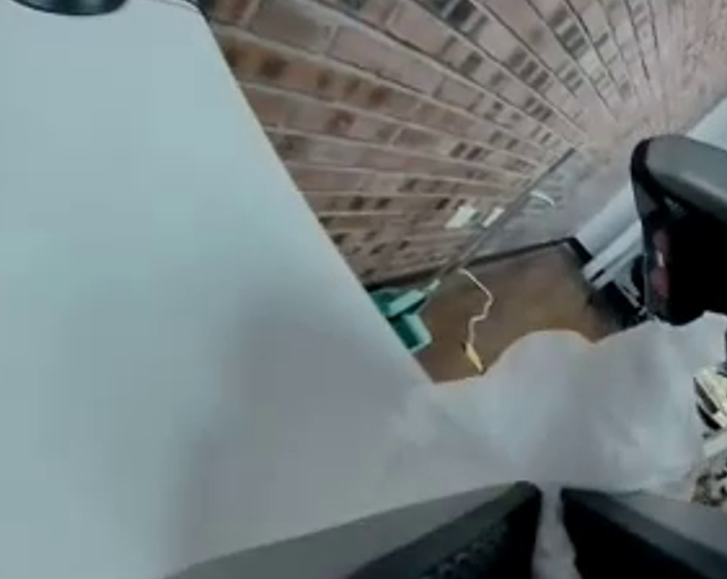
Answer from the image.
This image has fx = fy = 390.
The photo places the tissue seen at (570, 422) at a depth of 11 centimetres.
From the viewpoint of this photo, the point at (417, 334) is 129 centimetres away.
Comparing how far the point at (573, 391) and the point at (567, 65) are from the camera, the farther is the point at (567, 65).
